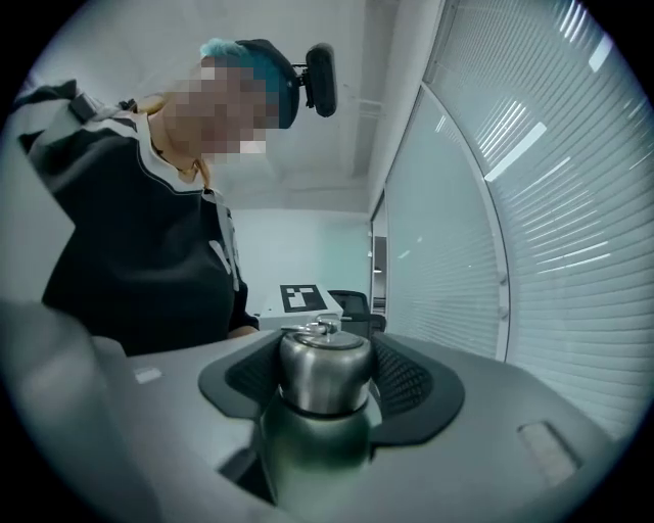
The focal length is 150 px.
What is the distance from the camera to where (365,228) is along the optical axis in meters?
2.559

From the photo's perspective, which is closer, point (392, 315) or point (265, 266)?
point (392, 315)

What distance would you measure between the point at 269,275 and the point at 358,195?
2157mm

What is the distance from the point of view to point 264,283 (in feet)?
8.155

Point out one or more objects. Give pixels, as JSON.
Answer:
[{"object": "steel lid", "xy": [325, 369]}]

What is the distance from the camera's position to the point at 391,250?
4.485ft

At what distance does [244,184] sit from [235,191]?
0.841ft

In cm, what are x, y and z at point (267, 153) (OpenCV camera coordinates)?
(-113.8, -192.0, 240.8)

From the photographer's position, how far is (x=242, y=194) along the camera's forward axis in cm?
290.6

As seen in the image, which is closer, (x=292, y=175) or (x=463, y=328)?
(x=463, y=328)

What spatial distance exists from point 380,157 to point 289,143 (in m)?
1.574

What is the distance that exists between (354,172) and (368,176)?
0.300 meters

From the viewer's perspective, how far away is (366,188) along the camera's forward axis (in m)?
2.785

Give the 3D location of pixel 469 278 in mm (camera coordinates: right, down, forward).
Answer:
(508, 73, 445)

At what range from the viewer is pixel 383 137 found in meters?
1.586

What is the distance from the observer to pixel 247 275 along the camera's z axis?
253.8 centimetres

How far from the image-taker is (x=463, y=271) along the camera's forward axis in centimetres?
48.1

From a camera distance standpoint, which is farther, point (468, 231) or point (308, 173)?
point (308, 173)
